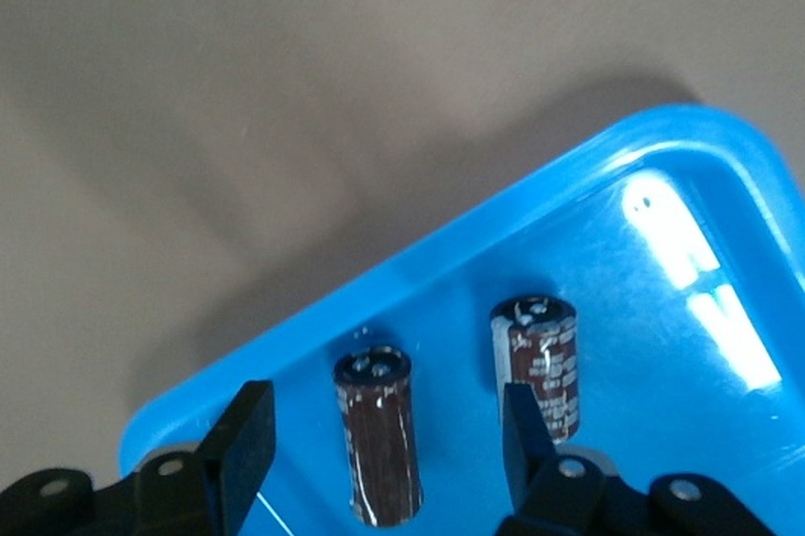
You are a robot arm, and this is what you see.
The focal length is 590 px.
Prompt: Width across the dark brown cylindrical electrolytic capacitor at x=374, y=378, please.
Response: 24 mm.

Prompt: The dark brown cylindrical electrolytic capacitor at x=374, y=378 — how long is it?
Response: 67 mm.

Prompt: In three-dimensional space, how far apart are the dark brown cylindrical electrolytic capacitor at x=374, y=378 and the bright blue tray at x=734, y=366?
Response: 135 mm.

